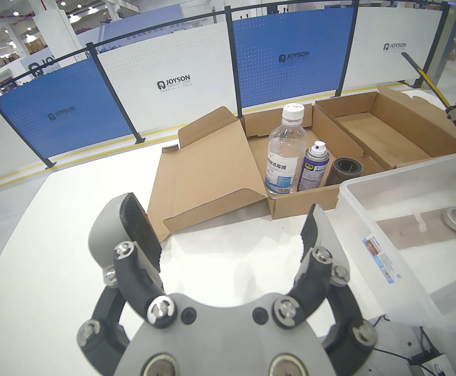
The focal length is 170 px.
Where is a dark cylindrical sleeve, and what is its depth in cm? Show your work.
Position in the image: (343, 170)
Edge pixels: (328, 174), (360, 163)
Size in pixels = √((360 - 328)² + (174 - 163)²) = 34 px
Actual size ≈ 5.9 cm
Depth = focal length · actual size / size in pixels = 170 · 5.9 / 34 = 29.5 cm
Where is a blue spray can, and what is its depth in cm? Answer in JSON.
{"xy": [312, 166], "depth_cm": 30.6}
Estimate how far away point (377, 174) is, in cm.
26.2
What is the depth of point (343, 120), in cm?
52.4
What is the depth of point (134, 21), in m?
1.891
